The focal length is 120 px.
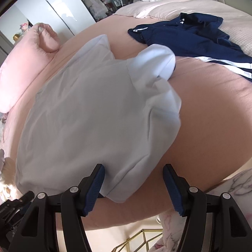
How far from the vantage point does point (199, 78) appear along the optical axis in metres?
0.142

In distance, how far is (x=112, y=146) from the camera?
12.8 centimetres

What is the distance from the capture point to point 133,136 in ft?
0.403

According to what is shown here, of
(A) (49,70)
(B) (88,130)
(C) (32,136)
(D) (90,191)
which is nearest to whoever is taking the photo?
(D) (90,191)

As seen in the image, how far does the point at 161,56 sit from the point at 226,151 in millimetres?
140

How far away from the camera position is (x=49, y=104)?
0.828 feet

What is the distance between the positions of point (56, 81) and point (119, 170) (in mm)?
325

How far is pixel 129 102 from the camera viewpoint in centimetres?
14.5

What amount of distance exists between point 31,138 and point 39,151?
6.1cm

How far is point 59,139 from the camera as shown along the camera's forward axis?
17.3cm

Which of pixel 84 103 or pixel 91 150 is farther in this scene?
pixel 84 103

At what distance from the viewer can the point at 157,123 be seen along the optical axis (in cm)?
11.1

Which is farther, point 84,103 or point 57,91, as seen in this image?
point 57,91

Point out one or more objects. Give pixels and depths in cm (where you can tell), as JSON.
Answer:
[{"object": "patterned pyjama sleeve", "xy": [251, 194]}, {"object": "pink pillow", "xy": [22, 71]}, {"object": "bed", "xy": [222, 116], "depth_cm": 10.9}]

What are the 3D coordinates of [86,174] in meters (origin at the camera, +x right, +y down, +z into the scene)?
(-0.047, 0.055, 0.127)

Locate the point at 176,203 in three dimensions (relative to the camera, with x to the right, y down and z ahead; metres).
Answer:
(0.034, 0.053, 0.065)

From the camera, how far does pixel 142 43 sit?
0.832 ft

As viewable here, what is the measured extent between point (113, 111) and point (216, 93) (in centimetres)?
14.0
